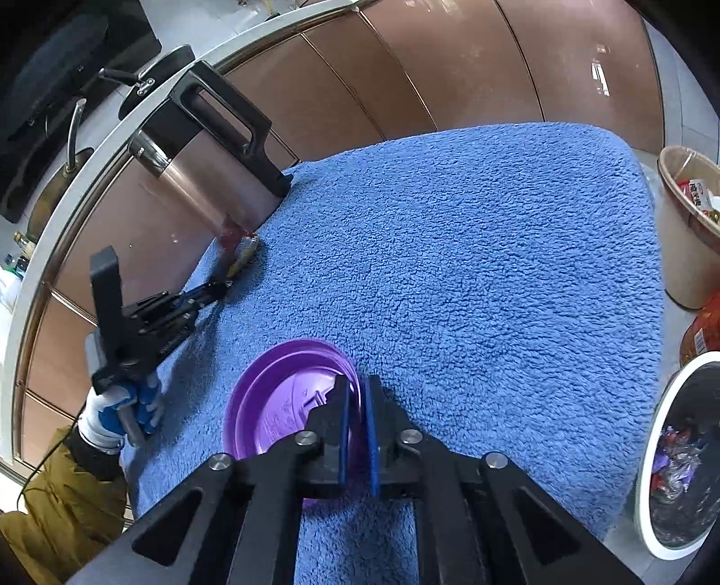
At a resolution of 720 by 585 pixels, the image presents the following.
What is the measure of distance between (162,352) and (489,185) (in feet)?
0.962

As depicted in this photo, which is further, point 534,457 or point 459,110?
point 459,110

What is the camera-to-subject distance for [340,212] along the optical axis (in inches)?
9.49

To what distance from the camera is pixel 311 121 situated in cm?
58.2

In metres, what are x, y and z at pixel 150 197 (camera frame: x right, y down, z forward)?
(-0.406, -0.228, 0.401)

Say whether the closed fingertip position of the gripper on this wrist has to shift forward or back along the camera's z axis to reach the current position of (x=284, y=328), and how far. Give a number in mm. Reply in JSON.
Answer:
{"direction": "forward", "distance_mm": 67}

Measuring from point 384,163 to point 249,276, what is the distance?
0.600 ft

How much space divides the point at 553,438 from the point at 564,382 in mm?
22

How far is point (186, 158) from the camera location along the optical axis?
0.267 m

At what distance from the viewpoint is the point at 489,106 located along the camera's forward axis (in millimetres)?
664

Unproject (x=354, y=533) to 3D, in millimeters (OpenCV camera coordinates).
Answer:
(0, 97, 93)

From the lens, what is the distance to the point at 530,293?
0.351ft

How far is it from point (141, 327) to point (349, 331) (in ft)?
0.644

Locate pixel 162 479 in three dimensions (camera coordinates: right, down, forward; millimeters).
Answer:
(-202, 173, 196)

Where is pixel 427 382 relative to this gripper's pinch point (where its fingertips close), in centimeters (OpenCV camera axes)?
(3.0, -0.6, -1.3)

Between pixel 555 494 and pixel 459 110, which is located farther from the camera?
pixel 459 110

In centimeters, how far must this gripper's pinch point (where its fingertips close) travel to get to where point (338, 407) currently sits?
2.9

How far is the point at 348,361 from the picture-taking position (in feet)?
0.429

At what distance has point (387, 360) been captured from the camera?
134 millimetres

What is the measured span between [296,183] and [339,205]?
15.7cm

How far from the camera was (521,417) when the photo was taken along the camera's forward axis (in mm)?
85

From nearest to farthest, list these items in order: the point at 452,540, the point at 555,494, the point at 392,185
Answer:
the point at 452,540
the point at 555,494
the point at 392,185

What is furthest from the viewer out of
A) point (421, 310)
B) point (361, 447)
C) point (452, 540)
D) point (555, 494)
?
point (421, 310)

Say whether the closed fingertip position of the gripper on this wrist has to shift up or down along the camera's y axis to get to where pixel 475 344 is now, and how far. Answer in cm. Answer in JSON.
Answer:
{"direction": "up", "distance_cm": 2.3}

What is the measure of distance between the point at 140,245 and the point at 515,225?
0.597 metres

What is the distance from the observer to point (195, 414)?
8.33 inches
